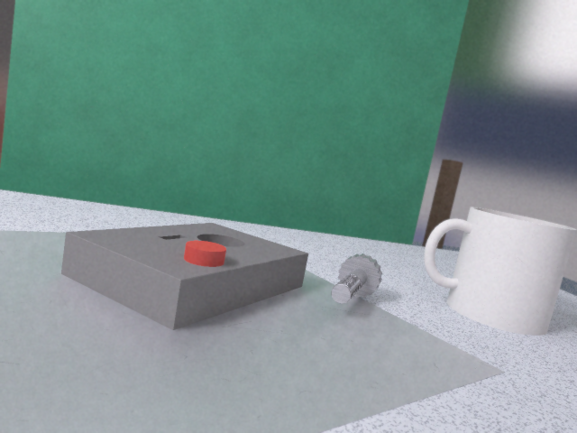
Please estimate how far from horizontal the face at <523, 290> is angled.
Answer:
About 90°.
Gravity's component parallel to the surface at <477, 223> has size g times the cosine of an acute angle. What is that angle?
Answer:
About 0°.
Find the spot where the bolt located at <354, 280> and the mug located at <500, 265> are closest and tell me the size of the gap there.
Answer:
About 4.8 cm.
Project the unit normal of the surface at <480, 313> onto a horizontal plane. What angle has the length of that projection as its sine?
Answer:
About 90°.
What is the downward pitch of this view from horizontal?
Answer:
About 8°.
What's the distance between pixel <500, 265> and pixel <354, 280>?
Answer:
About 13.5 cm.
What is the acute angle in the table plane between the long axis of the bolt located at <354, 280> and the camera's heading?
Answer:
About 20°.
